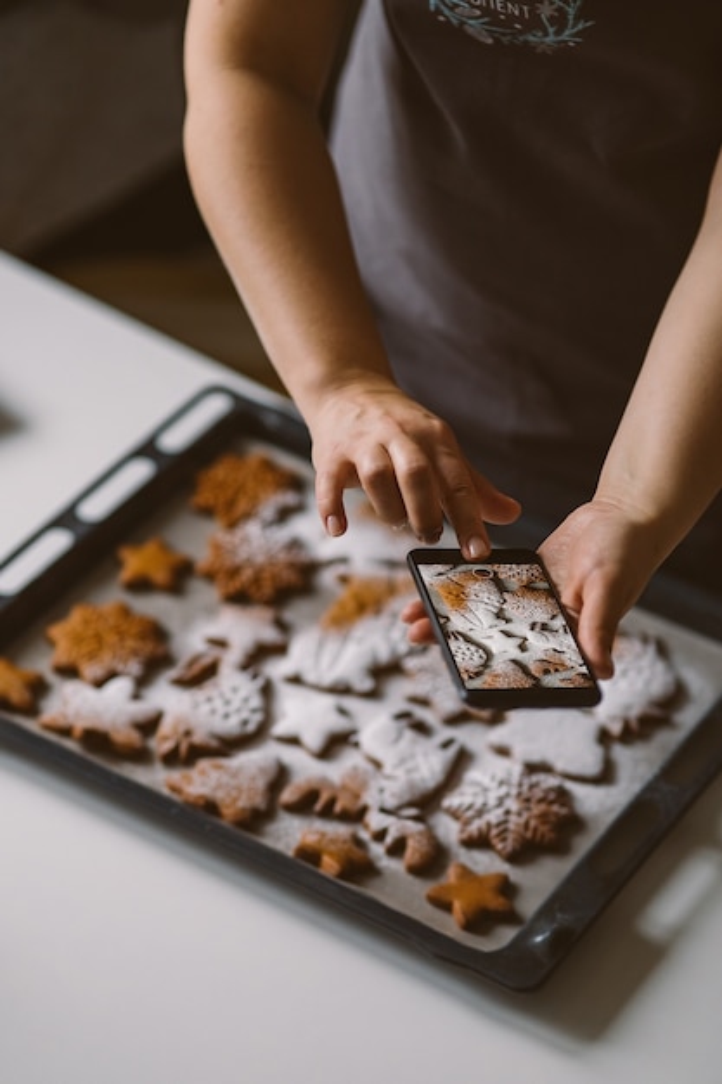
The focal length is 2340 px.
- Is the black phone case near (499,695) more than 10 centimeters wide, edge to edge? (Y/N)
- N.
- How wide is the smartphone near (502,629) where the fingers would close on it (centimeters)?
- About 7.3 centimeters.
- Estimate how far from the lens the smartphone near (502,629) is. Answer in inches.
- About 48.9 inches.
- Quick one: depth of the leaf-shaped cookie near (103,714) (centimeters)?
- About 144.6 centimeters.
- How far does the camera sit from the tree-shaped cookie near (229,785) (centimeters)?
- About 140.9 centimeters.
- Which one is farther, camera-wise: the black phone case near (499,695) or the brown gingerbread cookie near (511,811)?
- The brown gingerbread cookie.
